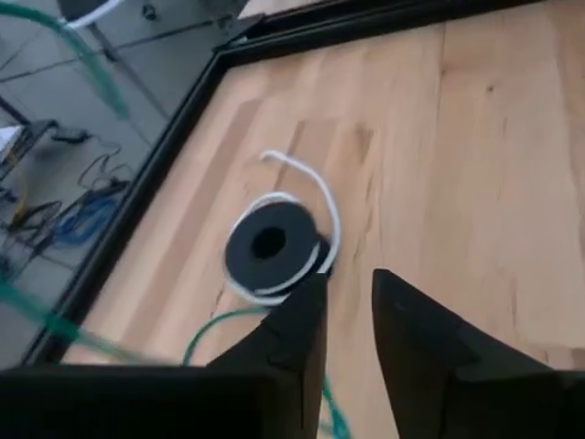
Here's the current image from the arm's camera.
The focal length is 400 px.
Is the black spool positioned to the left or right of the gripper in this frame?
Left
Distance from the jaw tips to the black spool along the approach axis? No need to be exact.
0.15 metres
